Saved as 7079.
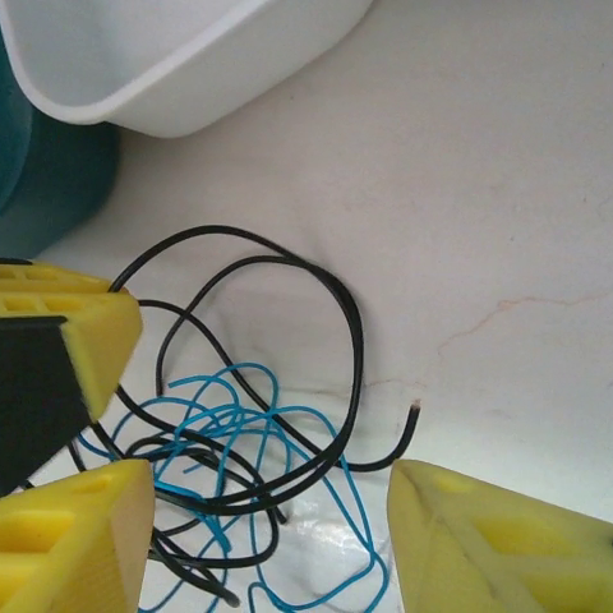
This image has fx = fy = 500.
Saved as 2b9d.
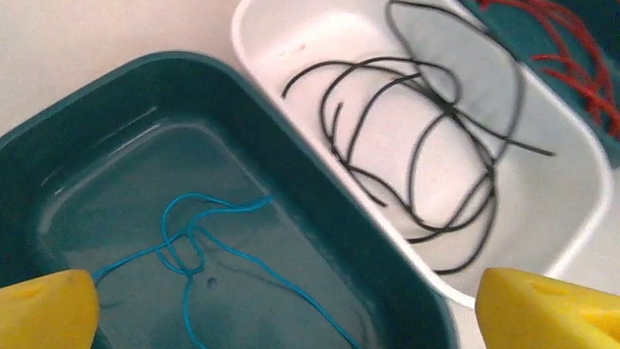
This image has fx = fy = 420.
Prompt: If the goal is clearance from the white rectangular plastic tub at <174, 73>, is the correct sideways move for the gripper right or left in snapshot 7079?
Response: right

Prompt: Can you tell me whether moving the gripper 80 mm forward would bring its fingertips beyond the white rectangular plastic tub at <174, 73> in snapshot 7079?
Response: No

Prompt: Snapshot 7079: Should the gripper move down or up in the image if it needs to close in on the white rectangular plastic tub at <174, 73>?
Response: up

